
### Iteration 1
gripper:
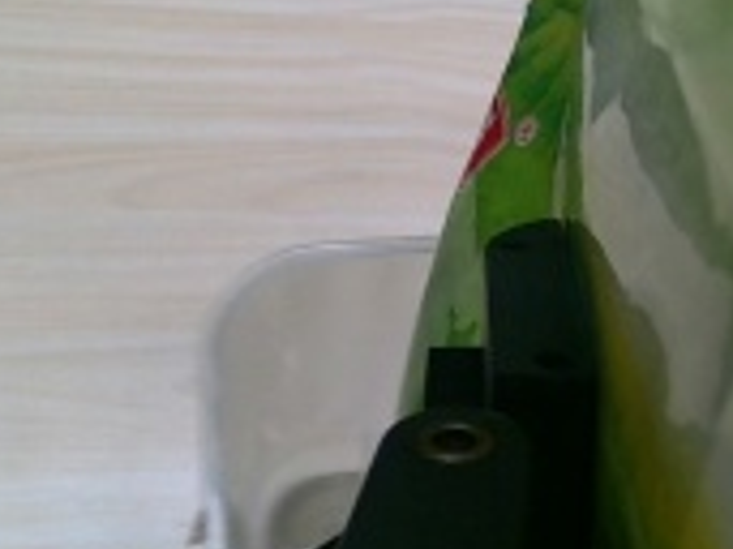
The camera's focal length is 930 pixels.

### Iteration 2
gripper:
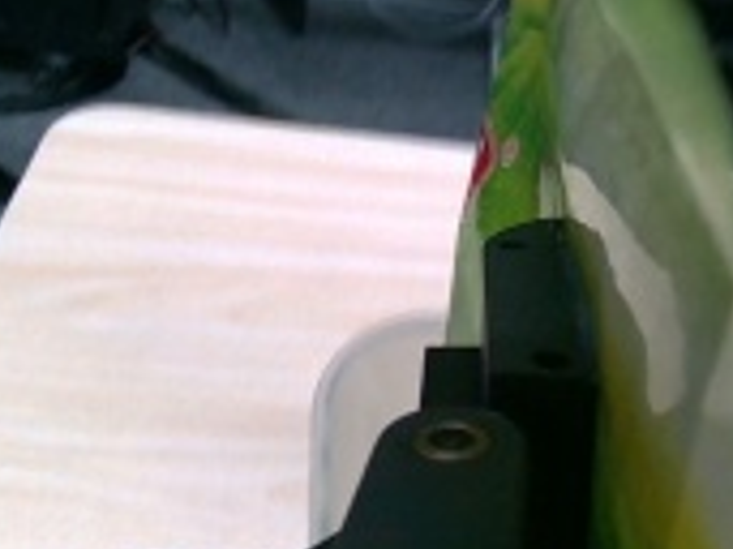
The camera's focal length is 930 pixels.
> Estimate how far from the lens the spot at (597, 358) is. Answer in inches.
3.4
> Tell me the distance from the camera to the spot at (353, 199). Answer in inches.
14.5
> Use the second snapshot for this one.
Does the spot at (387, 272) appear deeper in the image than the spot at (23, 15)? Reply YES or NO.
NO
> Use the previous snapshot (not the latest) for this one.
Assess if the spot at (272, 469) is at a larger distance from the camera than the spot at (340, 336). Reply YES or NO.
YES
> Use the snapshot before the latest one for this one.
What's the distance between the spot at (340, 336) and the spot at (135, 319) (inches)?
3.8
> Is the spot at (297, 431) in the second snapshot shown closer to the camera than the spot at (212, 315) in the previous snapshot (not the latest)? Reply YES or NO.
NO
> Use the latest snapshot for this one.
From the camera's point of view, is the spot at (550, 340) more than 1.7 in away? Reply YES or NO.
YES
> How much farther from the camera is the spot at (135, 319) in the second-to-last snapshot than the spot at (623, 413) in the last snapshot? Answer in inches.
8.0
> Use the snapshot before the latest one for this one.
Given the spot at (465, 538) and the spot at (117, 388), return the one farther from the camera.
spot at (117, 388)
